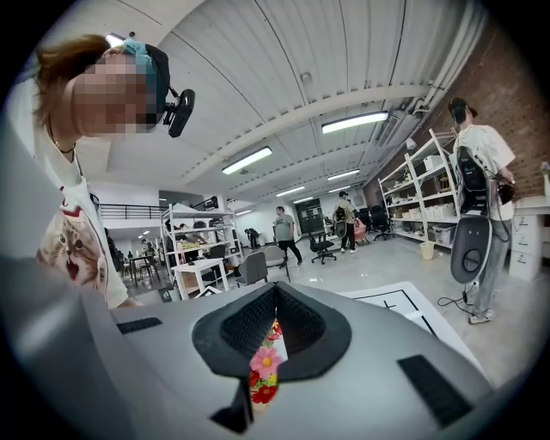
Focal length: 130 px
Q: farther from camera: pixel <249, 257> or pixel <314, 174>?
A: pixel <314, 174>
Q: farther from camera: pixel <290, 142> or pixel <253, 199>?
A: pixel <253, 199>
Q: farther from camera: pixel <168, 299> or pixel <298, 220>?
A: pixel <298, 220>
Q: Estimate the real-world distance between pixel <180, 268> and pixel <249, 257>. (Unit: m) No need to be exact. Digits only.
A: 1.4
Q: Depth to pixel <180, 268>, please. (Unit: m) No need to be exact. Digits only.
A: 1.9
